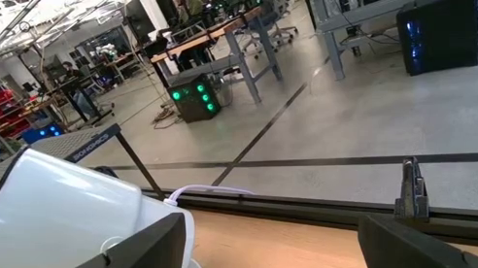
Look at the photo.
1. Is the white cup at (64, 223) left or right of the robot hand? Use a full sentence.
The white cup at (64, 223) is positioned to the gripper's left.
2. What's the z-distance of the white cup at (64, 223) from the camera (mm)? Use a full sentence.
In camera coordinates, the white cup at (64, 223) has a depth of 219 mm.
